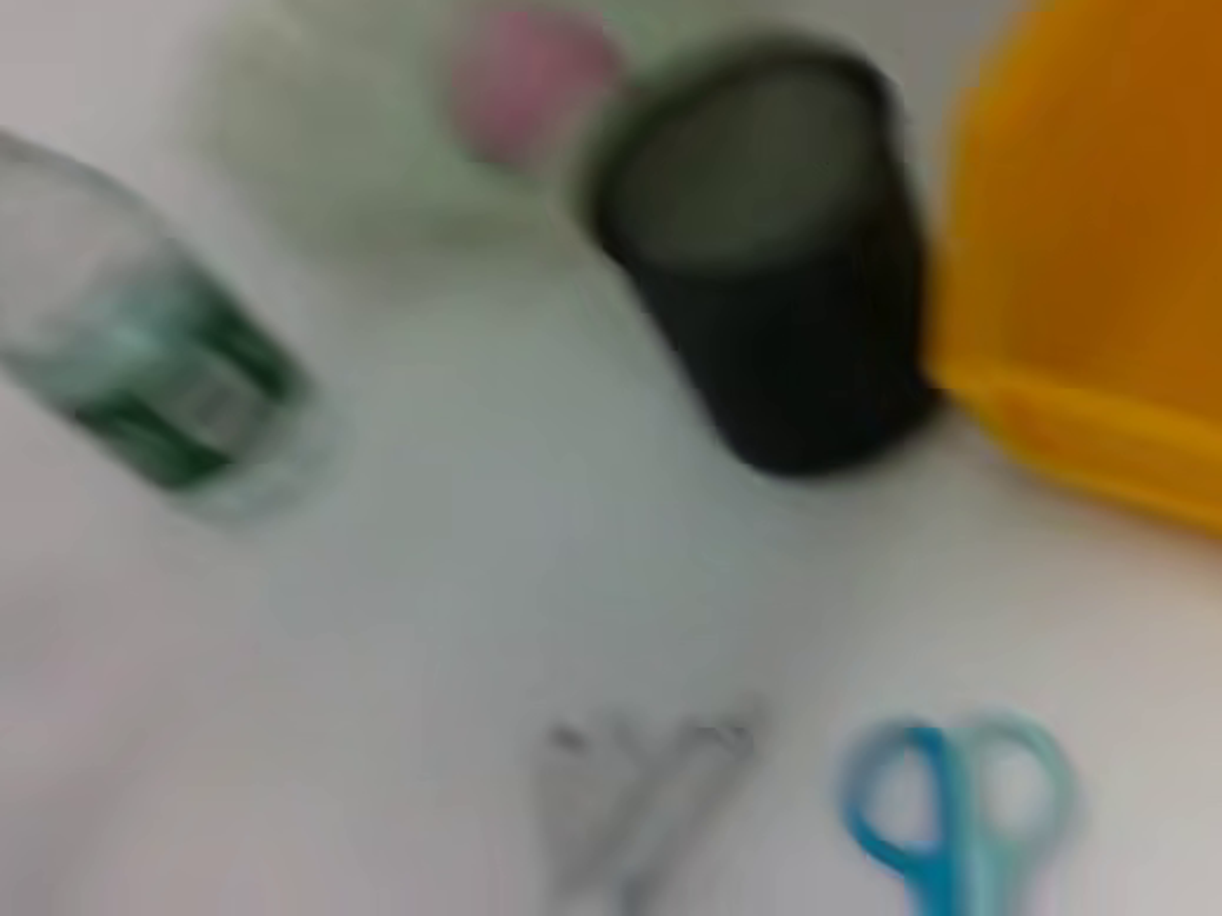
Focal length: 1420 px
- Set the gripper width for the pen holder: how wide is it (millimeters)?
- ~73 mm
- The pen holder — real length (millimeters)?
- ~117 mm
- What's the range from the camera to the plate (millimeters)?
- ~543 mm
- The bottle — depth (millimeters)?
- ~402 mm
